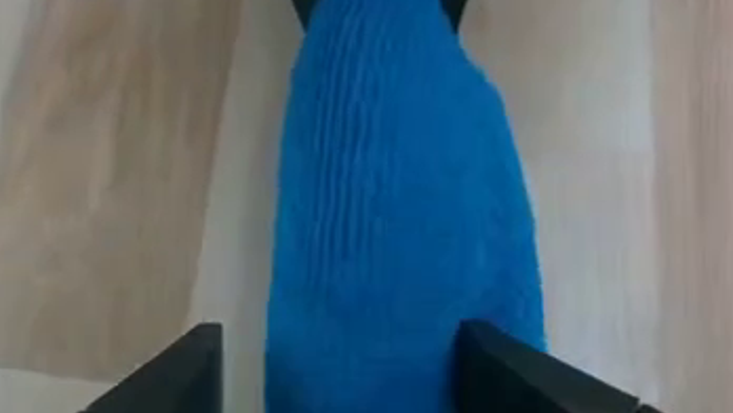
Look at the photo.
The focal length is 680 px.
**How far do you reckon the spot at pixel (519,161) is from the spot at pixel (493,81) in inches? Round it. Leave out the unit.**
1

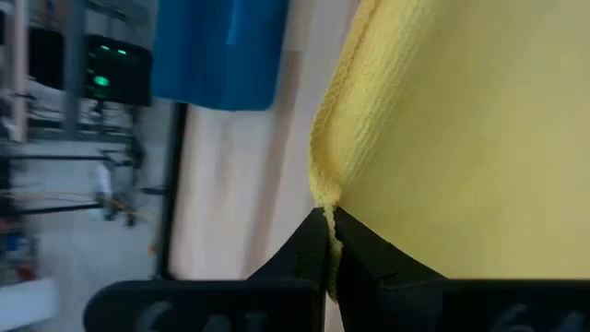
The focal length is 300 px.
**How far do you reckon the spot at pixel (139,82) is from the spot at pixel (324,266) in inches? Round it. Leave out the unit.**
106

